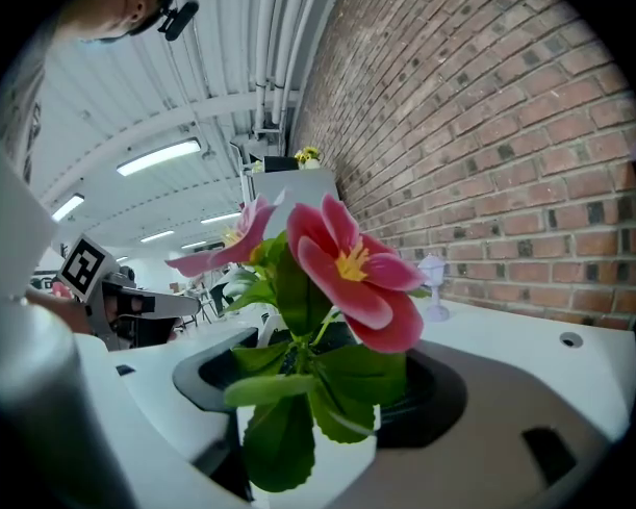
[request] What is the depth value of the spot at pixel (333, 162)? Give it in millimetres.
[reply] 1018
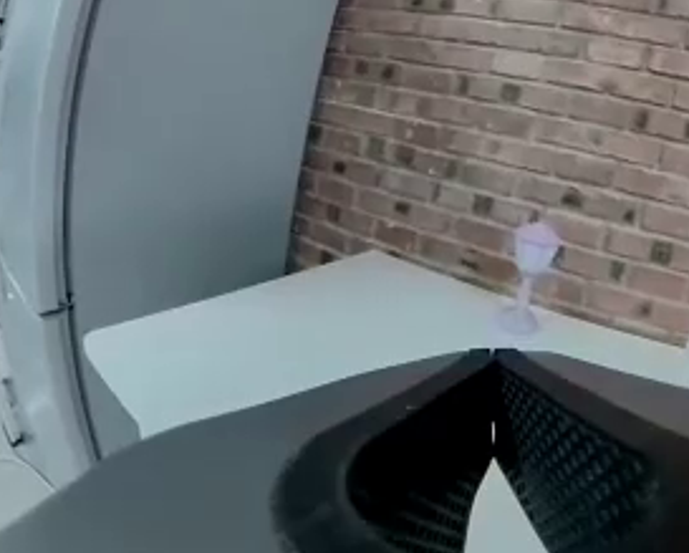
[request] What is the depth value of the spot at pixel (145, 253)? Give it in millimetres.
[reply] 681
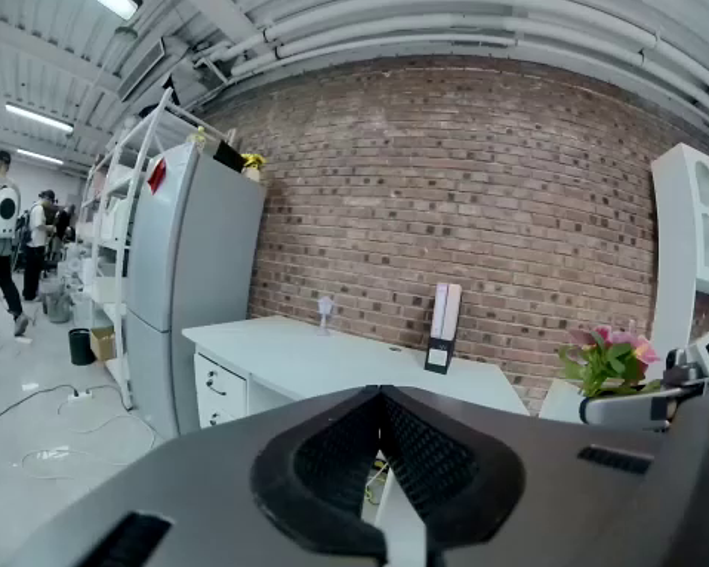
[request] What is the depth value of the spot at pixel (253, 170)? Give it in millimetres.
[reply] 1182
